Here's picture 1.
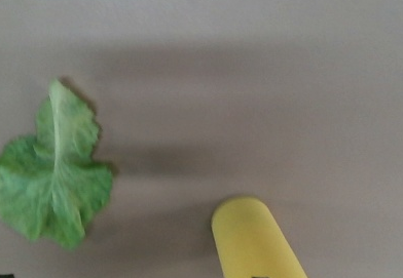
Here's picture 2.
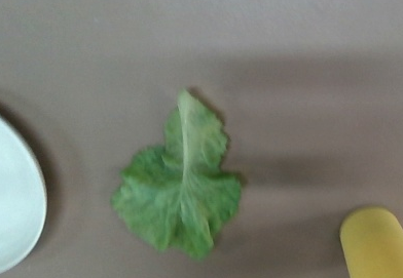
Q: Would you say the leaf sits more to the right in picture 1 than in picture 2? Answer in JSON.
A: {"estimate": "no"}
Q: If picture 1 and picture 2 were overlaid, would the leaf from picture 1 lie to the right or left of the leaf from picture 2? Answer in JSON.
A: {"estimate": "left"}
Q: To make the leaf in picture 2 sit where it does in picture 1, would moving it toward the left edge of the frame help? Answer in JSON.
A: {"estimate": "yes"}
